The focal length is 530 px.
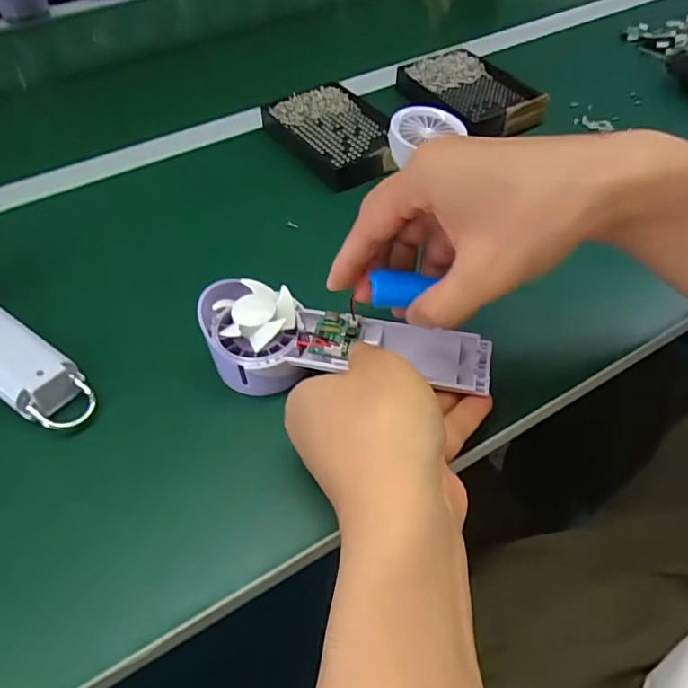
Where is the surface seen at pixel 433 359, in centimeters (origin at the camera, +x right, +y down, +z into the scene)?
(5.5, 1.0, 32.3)

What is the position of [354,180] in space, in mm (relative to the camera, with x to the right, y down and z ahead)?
(9, -141, 455)

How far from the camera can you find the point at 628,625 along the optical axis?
1.164 ft

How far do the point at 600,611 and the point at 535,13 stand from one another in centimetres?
161.5

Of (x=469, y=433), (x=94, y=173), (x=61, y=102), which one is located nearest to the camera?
(x=469, y=433)

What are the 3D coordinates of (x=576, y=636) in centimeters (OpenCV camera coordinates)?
(15.6, 19.6, 35.5)

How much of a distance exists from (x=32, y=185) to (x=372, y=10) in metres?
0.857

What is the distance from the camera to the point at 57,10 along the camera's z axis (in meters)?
0.759

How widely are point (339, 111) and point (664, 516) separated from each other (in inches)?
18.06

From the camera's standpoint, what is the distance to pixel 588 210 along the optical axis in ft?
0.747

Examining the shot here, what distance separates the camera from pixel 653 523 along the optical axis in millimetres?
409

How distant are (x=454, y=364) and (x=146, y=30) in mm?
836

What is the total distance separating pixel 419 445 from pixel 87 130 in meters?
0.686

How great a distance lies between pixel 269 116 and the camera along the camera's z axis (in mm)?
516

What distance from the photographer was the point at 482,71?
0.562 metres

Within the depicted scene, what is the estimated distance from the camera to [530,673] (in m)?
0.344

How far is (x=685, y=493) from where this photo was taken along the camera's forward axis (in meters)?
0.427

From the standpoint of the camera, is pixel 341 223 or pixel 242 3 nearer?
pixel 341 223

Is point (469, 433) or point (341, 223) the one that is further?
point (341, 223)

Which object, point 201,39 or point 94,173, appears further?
point 201,39

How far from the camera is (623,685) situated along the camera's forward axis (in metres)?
0.335

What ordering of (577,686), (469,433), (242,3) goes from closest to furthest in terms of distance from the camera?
(469,433)
(577,686)
(242,3)

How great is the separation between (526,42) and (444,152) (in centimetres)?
52.8
